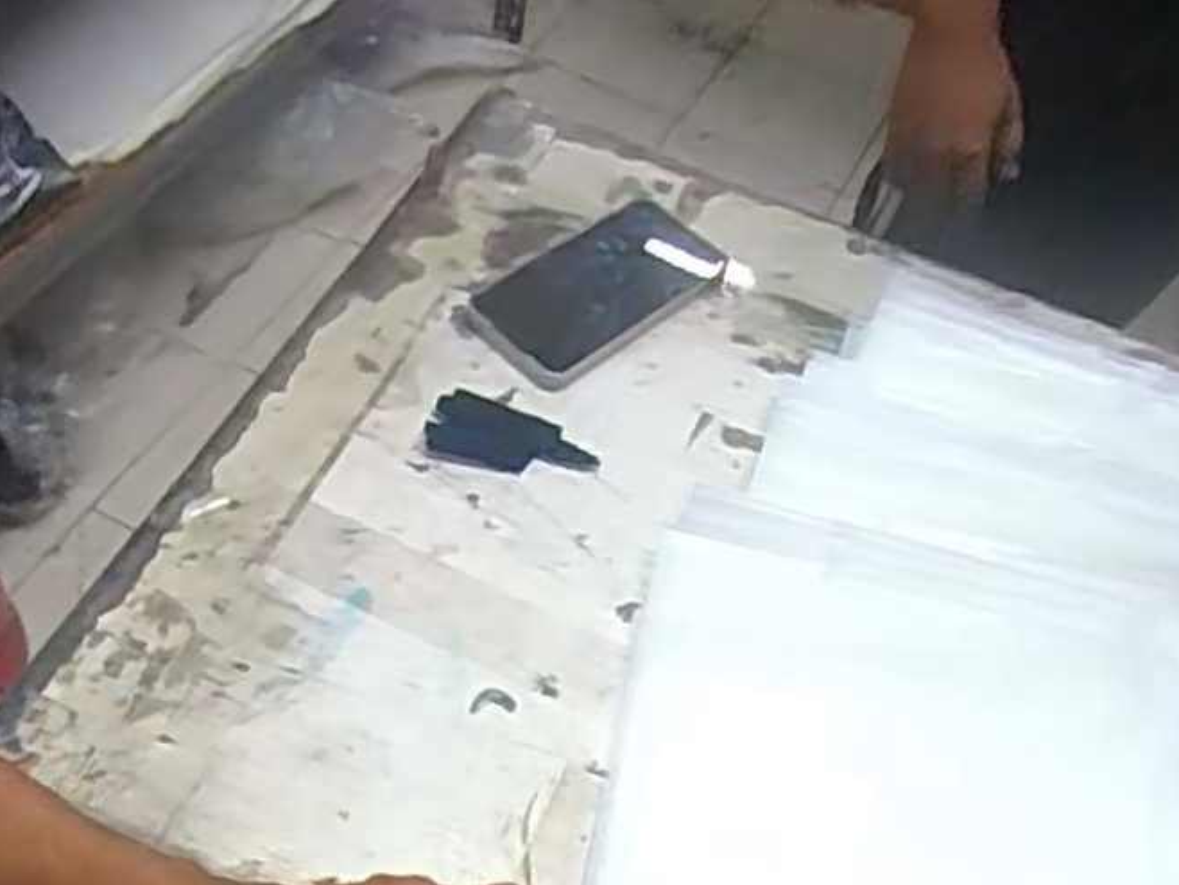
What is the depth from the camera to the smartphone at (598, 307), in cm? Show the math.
Opposite edges: (497, 352), (691, 229)
Actual span parallel to the image plane ~ 14.0 cm
Span in the image = sqrt((691 - 497)**2 + (352 - 229)**2) = 230 px
Focal length ~ 1270 px
Distance = focal length * actual span / span in the image = 1270 * 14.0 / 230 = 77.3 cm
